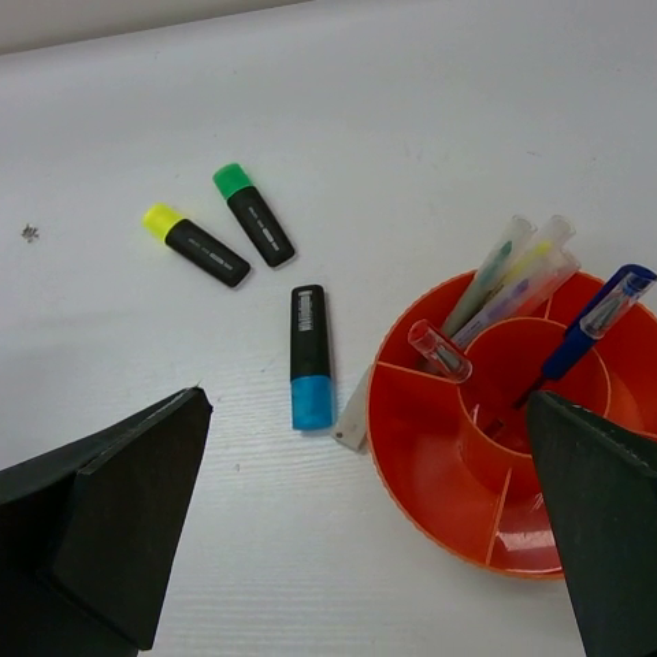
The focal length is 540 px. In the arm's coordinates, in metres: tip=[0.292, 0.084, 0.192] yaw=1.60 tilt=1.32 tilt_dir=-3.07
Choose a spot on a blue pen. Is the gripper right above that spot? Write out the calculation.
Blue pen: pixel (631, 281)
Where the gripper would land: (413, 491)
Gap right in the image: about 0.091 m
Gap up in the image: about 0.052 m
Image right, in the arm's axes = (cos(yaw), sin(yaw)) = (cos(1.60), sin(1.60)) = (-0.029, 1.000)
Image up, in the arm's axes = (-sin(yaw), cos(yaw)) = (-1.000, -0.029)
Move = gap right * image right + gap up * image up = 0.091 * (-0.029, 1.000) + 0.052 * (-1.000, -0.029) = (-0.055, 0.089) m
New position = tip + move = (0.292, 0.084) + (-0.055, 0.089) = (0.237, 0.173) m
Distance to move = sqrt((-0.055)^2 + 0.089^2) = 0.105 m
Lined up (within 0.02 m)? 0.105 >= 0.02, so no
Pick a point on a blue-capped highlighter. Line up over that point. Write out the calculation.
Blue-capped highlighter: pixel (308, 356)
Where the gripper would land: (413, 491)
Gap right in the image: about -0.068 m
Gap up in the image: about 0.094 m
Image right, in the arm's axes = (cos(yaw), sin(yaw)) = (cos(1.60), sin(1.60)) = (-0.029, 1.000)
Image up, in the arm's axes = (-sin(yaw), cos(yaw)) = (-1.000, -0.029)
Move = gap right * image right + gap up * image up = -0.068 * (-0.029, 1.000) + 0.094 * (-1.000, -0.029) = (-0.092, -0.071) m
New position = tip + move = (0.292, 0.084) + (-0.092, -0.071) = (0.200, 0.013) m
Distance to move = sqrt((-0.092)^2 + (-0.071)^2) = 0.116 m
Lined up already (within 0.02 m)? 0.116 >= 0.02, so no
